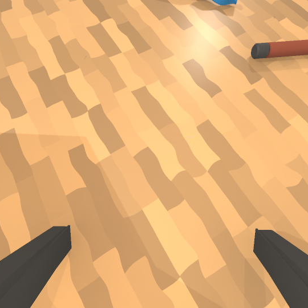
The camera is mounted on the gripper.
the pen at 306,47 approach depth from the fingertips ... 2.6 inches
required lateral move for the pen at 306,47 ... right
